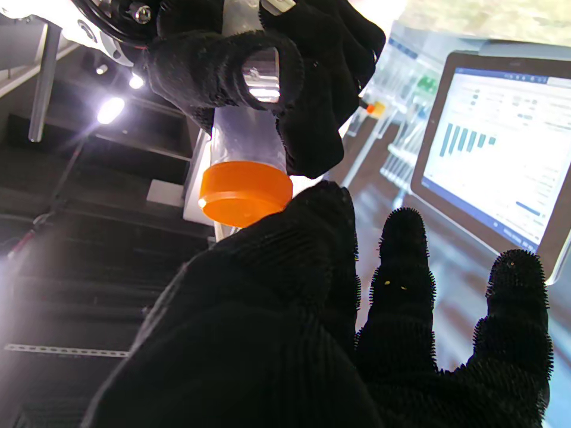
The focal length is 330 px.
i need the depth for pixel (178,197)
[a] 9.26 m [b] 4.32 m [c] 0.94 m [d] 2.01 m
b
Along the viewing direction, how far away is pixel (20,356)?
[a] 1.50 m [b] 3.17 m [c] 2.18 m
c
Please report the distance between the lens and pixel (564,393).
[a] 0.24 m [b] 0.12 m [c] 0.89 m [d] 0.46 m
d
